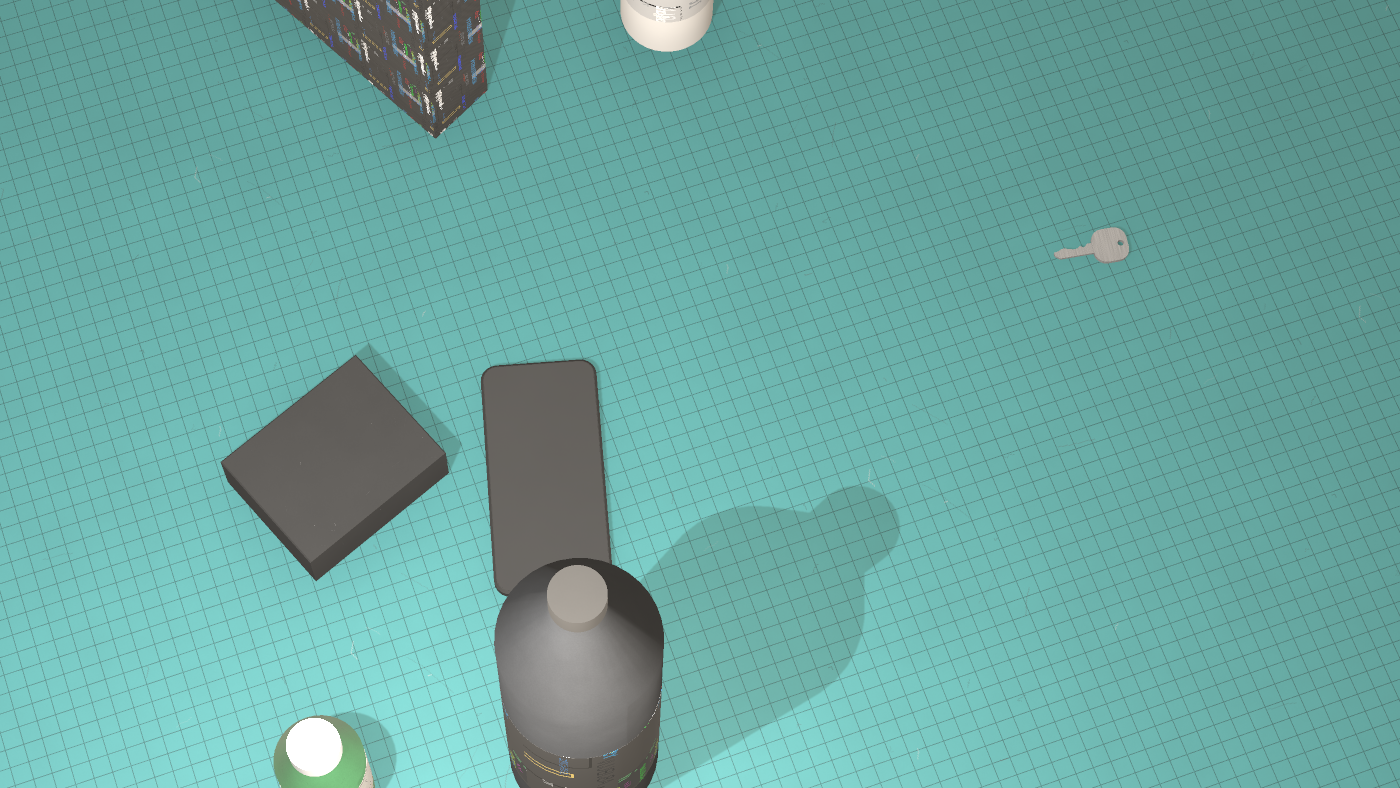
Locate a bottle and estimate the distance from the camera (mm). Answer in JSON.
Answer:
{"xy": [580, 677], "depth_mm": 1492}

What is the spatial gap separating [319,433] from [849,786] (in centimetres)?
38.0

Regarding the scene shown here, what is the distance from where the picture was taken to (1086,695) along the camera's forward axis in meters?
1.766

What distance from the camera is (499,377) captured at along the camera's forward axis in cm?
182.0

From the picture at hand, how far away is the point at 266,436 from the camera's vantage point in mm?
1771

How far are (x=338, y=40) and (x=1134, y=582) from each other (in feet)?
1.987

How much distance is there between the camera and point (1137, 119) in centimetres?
190.5

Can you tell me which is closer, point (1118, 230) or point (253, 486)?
point (253, 486)

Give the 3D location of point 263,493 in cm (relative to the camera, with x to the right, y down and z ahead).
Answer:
(-26.0, 5.9, 175.8)

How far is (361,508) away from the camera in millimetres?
1756

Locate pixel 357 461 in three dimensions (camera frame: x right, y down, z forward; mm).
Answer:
(-205, 40, 1767)

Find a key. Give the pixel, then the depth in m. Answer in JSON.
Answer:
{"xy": [1101, 247], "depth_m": 1.868}

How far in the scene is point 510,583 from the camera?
5.817ft

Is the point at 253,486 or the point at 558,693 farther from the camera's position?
the point at 253,486

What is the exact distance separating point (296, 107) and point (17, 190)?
0.600ft

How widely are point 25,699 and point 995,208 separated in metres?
0.671

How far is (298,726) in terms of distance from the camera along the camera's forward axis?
163.4 centimetres

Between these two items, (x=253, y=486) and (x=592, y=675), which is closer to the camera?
(x=592, y=675)

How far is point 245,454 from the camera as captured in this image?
1767 mm
